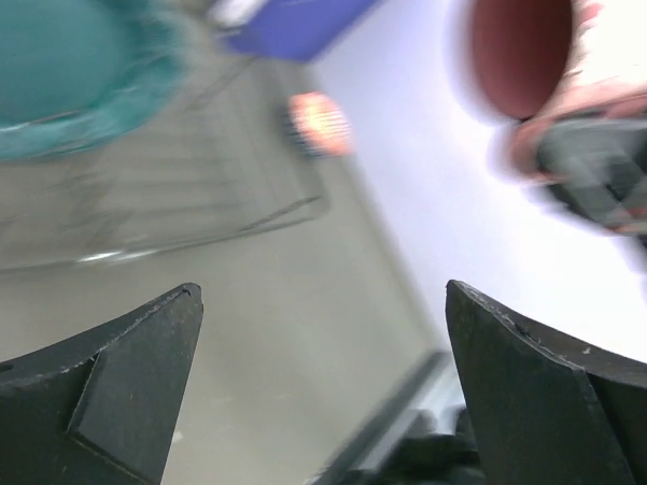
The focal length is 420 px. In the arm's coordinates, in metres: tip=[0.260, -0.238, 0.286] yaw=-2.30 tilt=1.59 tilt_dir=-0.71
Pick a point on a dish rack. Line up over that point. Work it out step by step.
Dish rack: at (213, 171)
Where the gripper would land: (41, 441)
Gap right in the image ≈ 0.066 m
Gap up in the image ≈ 0.340 m
Image right, in the arm's axes = (cos(yaw), sin(yaw)) = (cos(-2.30), sin(-2.30)) = (-0.666, -0.746)
Image up, in the arm's axes = (-sin(yaw), cos(yaw)) = (0.746, -0.666)
Move = gap right × image right + gap up × image up = 0.066 × (-0.666, -0.746) + 0.340 × (0.746, -0.666) = (0.210, -0.276) m
New position = tip + move = (0.260, -0.238) + (0.210, -0.276) = (0.470, -0.514) m
Length of the move = √(0.210² + (-0.276)²) = 0.347 m
Lined up to begin with (within 0.02 m)? 0.347 ≥ 0.02, so no
